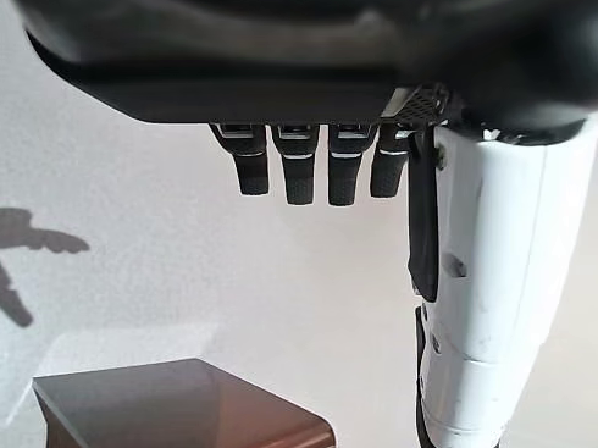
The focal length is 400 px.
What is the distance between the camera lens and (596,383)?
1.313m

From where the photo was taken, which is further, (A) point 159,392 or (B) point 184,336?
(B) point 184,336

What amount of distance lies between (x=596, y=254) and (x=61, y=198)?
155.8cm

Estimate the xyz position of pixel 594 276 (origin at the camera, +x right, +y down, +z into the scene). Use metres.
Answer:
(1.035, 0.184, 1.298)

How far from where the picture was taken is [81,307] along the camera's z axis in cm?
66.3

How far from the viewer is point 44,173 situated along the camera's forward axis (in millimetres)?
660

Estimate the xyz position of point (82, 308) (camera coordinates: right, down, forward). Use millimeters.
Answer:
(-354, 139, 665)

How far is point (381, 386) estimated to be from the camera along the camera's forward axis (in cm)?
117.3

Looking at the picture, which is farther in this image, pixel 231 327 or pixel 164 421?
pixel 231 327

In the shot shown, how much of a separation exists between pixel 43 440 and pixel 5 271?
0.255m

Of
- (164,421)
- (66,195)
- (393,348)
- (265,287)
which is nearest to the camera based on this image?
(164,421)

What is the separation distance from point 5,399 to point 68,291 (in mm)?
167

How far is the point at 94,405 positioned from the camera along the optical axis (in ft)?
1.705

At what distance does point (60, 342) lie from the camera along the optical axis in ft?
2.082

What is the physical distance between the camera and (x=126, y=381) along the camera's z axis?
2.054ft

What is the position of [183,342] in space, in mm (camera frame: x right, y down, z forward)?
(-224, 232, 776)

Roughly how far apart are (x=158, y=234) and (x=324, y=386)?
1.887 feet

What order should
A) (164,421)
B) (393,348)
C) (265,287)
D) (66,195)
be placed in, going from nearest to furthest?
(164,421) → (66,195) → (265,287) → (393,348)

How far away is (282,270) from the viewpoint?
3.206 feet

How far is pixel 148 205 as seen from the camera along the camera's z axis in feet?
2.525

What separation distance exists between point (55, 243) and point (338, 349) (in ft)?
2.361

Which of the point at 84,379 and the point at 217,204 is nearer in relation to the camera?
the point at 84,379

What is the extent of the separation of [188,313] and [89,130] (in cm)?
38.1
